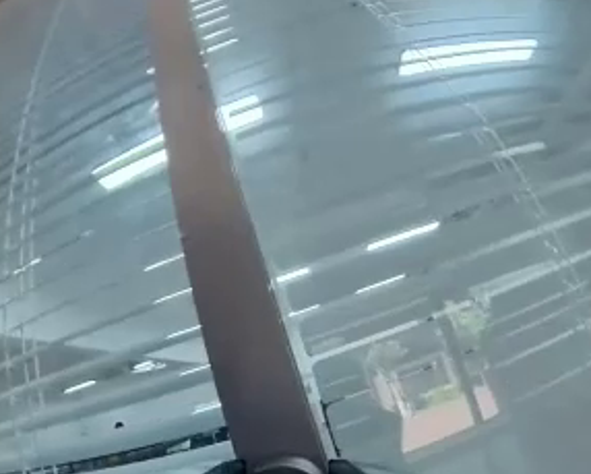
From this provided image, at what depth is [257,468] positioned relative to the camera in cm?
8.5

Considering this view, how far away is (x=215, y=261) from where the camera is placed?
0.126m

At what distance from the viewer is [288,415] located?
9.7 cm

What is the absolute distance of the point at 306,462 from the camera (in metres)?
0.087

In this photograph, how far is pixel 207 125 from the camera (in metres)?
0.164

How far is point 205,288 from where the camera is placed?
122 millimetres

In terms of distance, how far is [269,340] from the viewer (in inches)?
4.61

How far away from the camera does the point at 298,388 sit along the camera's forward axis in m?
0.100

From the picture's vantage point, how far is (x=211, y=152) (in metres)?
0.155
